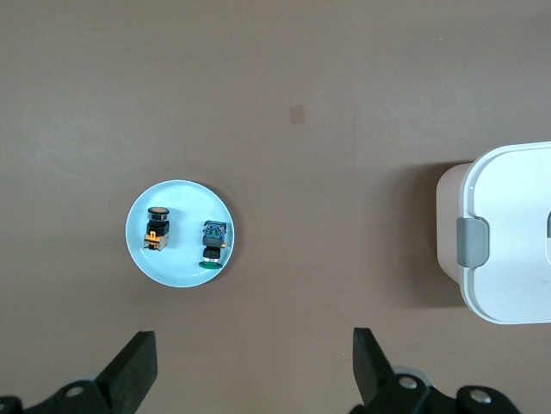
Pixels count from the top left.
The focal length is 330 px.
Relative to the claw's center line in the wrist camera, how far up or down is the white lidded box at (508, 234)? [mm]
10mm up

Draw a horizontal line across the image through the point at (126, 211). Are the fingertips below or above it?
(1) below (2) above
1

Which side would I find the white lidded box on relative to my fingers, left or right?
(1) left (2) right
2

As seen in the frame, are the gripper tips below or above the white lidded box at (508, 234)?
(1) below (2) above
1

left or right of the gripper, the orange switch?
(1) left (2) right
1

